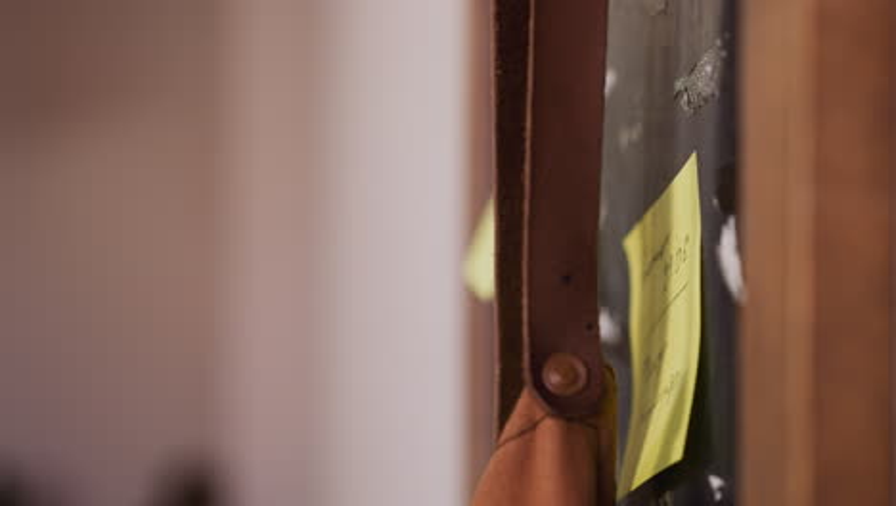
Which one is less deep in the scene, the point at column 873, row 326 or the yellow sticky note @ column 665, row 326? It's the point at column 873, row 326.
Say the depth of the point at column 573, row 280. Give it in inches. It's roughly 11.2 inches from the lens.
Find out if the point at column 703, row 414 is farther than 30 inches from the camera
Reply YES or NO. NO.
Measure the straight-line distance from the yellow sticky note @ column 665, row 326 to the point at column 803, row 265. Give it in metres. Just about 0.089 metres.
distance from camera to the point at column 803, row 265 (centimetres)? 22.6 centimetres from the camera.
